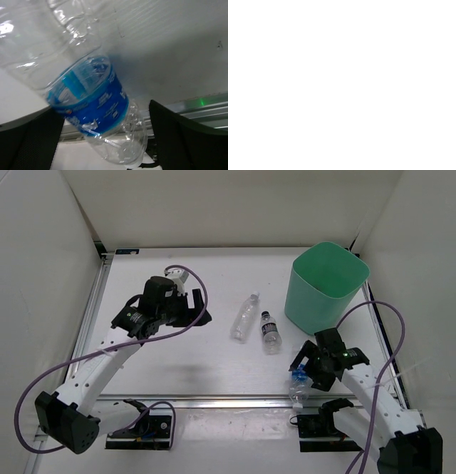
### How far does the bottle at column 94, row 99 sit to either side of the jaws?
7 mm left

